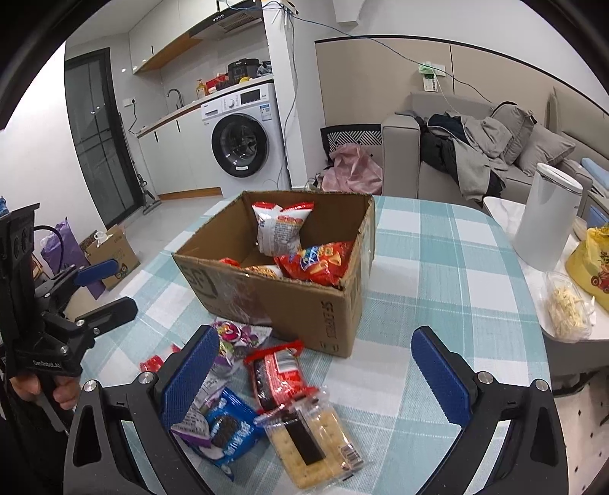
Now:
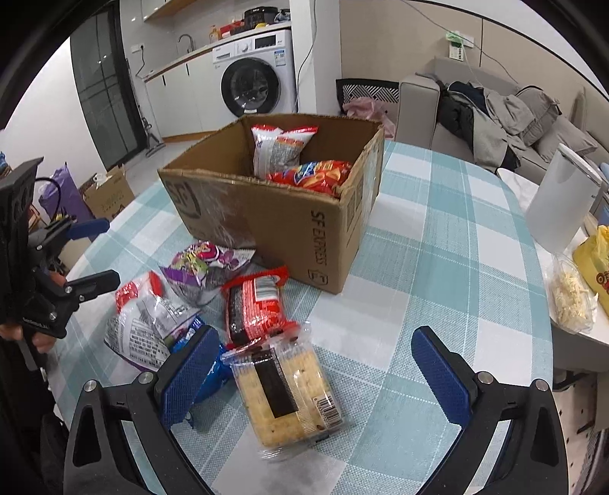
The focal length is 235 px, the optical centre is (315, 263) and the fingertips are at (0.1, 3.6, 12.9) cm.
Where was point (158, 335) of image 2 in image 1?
[195, 406]
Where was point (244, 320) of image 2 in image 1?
[271, 390]
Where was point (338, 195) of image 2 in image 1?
[342, 288]
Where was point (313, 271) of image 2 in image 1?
[324, 342]
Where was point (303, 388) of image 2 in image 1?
[328, 439]
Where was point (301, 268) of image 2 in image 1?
[314, 340]
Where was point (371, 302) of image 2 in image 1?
[377, 361]
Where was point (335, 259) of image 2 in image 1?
[344, 333]
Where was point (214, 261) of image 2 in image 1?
[238, 341]
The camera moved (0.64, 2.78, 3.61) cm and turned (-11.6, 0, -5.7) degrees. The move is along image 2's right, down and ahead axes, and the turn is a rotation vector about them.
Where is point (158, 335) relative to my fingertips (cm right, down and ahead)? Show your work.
Match in image 1: (195, 406)
Lens distortion: significant, but it mostly cancels in the depth
With the camera's turn undone = (195, 406) rotated by (11.6, 0, 5.7) degrees = (195, 336)
Shift in x = 195 − 158 = 37 px
Pixels from centre = 195 − 315 = -120 px
Depth = (focal length × move right − pixels from centre × move ahead) ÷ shift = (235 × 0.64 − (-120) × 3.61) ÷ 37 = (150.4 − (-433.2)) ÷ 37 = 583.6 ÷ 37 = 15.8 cm
Right of the camera ≈ -13.2 cm
Down from the camera ≈ 6.1 cm
From the fingertips = (right, down, depth) − fingertips = (-13.2, 6.1, 15.8) − (0.1, 3.6, 12.9) = (-13.3, 2.5, 2.9) cm
Between the fingers? no
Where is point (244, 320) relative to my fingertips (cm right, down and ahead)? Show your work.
Match in image 1: (271, 390)
Lens distortion: too large to triangulate
Depth ≈ 18.4 cm
Right of the camera ≈ -5.9 cm
Down from the camera ≈ 4.7 cm
From the fingertips = (right, down, depth) − fingertips = (-5.9, 4.7, 18.4) − (0.1, 3.6, 12.9) = (-6.0, 1.1, 5.5) cm
Between the fingers? no
